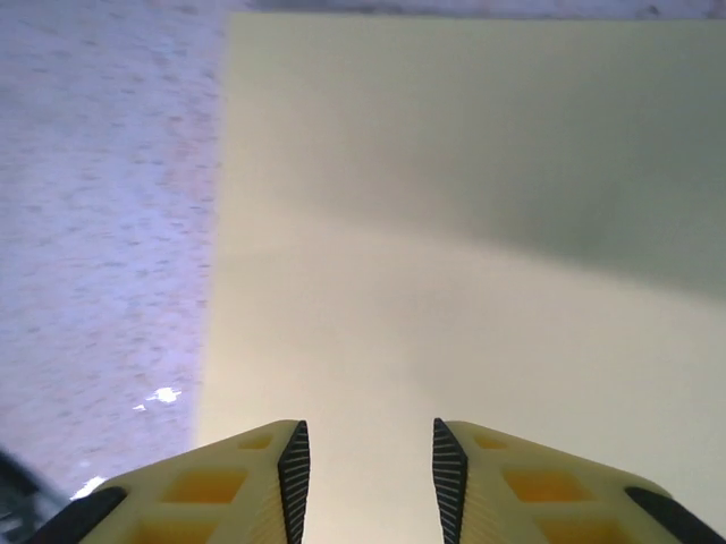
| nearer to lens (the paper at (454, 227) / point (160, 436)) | The paper at (454, 227) |
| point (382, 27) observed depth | 13.4 centimeters |
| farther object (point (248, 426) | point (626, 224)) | Point (248, 426) |
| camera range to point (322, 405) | 18.4 centimeters |
